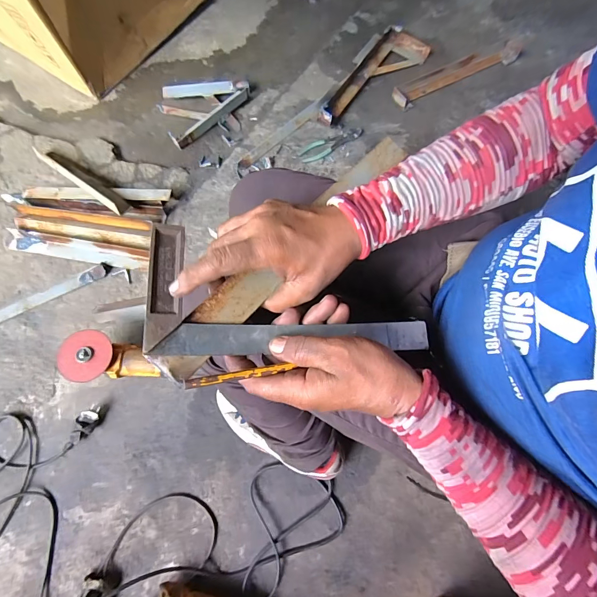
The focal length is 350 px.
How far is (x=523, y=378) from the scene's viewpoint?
0.264m

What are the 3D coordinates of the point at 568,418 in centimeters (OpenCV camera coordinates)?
(17.0, 7.5, 21.9)

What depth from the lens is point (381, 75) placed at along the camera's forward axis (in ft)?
3.462

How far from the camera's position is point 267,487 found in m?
0.691

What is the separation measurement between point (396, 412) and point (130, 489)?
656 millimetres

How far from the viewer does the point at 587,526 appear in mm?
243

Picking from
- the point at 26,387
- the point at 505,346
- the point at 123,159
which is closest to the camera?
the point at 505,346

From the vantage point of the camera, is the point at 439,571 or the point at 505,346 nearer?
the point at 505,346

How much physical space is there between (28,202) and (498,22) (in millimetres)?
1542

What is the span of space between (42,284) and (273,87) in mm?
855

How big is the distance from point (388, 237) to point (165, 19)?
4.163ft

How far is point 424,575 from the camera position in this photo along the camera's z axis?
0.651m

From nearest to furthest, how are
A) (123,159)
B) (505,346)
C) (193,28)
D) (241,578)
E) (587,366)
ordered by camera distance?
(587,366)
(505,346)
(241,578)
(123,159)
(193,28)

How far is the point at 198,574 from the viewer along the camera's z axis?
63.5 centimetres

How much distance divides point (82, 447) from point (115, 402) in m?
0.101

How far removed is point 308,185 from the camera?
0.435 meters

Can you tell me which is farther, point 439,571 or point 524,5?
point 524,5

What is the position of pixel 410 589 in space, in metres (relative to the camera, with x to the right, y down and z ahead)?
(0.210, 0.542, 0.650)

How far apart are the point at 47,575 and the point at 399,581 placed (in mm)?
649

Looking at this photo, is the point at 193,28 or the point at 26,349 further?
the point at 193,28

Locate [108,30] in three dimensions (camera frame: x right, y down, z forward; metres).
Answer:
(-0.553, -0.780, 1.014)

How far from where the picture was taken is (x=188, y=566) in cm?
63.9

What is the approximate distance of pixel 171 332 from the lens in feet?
0.901
